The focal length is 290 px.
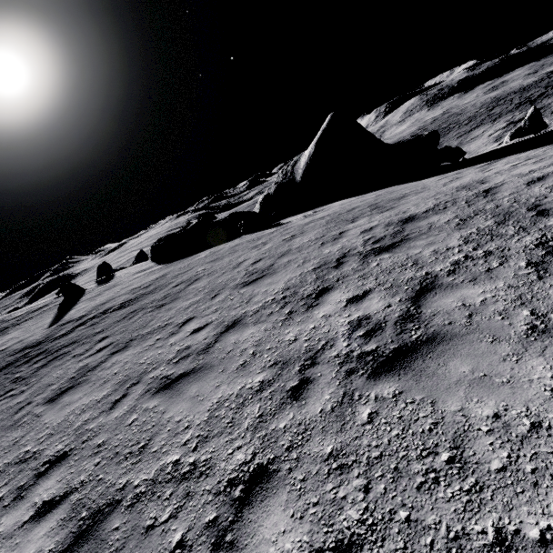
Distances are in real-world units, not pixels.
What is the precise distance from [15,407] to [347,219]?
40.0ft

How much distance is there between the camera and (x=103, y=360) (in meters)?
8.32

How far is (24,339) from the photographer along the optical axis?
15643 millimetres

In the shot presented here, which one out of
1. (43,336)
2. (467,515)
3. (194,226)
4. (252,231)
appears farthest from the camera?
(194,226)

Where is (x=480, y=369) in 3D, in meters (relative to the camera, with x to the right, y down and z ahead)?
(2.23, 1.02, 3.19)

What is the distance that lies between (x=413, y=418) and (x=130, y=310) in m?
11.9

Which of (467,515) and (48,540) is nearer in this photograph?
(467,515)

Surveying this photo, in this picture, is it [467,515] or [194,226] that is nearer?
[467,515]

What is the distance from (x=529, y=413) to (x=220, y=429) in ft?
11.4

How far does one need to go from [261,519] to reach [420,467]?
1.56 m

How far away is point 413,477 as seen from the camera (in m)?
2.53

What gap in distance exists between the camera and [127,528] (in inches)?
127

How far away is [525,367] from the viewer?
3.00 metres

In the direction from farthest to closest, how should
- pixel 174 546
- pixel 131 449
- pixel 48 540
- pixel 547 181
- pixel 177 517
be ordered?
pixel 547 181 > pixel 131 449 > pixel 48 540 > pixel 177 517 > pixel 174 546

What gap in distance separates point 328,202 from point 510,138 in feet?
36.7

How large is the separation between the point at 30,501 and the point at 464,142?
56.0 m

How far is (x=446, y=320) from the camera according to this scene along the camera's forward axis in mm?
4088

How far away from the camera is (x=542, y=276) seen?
4.10 meters

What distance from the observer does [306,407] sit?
3.73 meters

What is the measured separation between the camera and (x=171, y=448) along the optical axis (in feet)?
13.3

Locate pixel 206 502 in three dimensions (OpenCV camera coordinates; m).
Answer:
(-0.76, 2.46, 3.11)

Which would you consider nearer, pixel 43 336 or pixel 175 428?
pixel 175 428

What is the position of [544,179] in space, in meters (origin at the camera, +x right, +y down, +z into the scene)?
(6.50, -2.34, 7.18)
